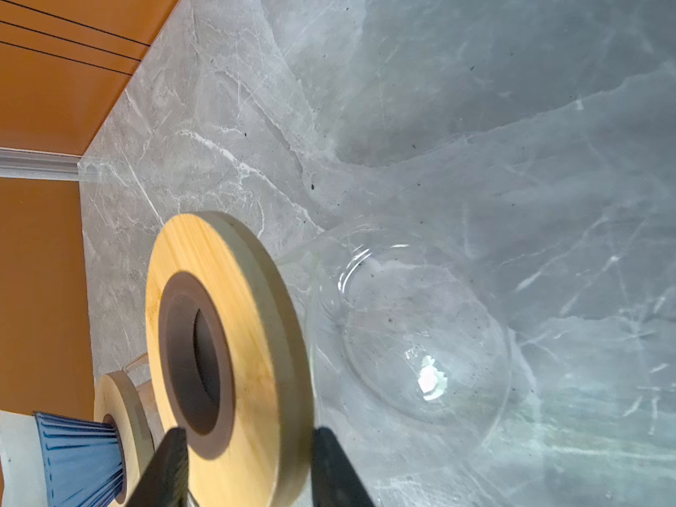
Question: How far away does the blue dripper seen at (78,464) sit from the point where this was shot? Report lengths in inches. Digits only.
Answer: 8.6

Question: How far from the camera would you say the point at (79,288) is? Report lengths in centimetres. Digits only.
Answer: 66.8

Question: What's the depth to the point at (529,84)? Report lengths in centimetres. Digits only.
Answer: 17.3

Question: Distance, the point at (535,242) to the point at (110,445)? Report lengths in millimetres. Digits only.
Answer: 290

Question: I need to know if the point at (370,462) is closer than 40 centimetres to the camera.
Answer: yes

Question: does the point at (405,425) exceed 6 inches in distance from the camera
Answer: yes

